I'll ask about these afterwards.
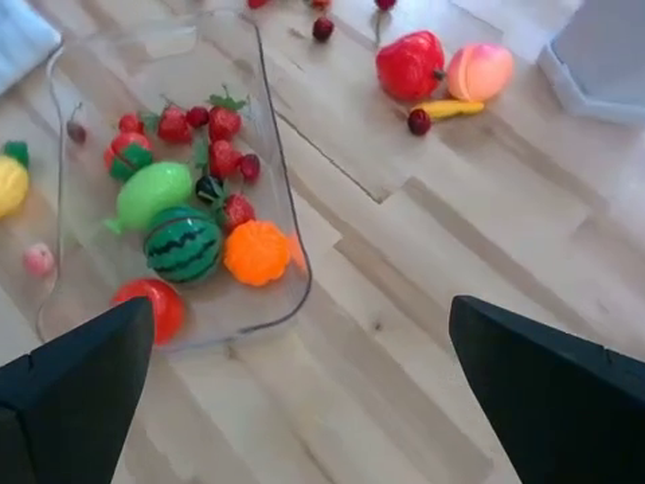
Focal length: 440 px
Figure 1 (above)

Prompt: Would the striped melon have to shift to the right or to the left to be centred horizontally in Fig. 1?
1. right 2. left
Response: 1. right

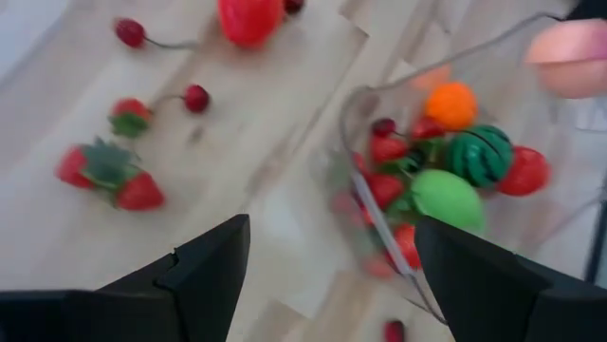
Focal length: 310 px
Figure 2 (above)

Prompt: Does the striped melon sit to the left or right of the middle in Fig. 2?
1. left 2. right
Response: 2. right

